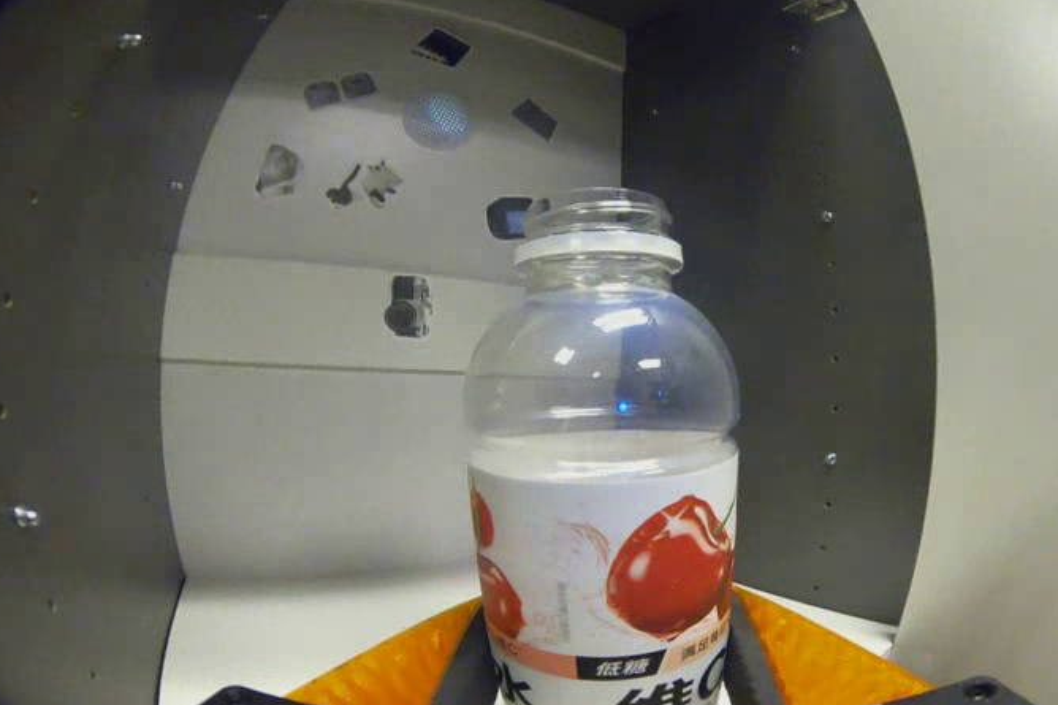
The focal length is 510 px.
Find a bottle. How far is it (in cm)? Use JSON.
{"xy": [604, 396], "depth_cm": 9.8}
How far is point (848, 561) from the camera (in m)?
0.252
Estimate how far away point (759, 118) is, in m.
0.324
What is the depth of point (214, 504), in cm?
25.2
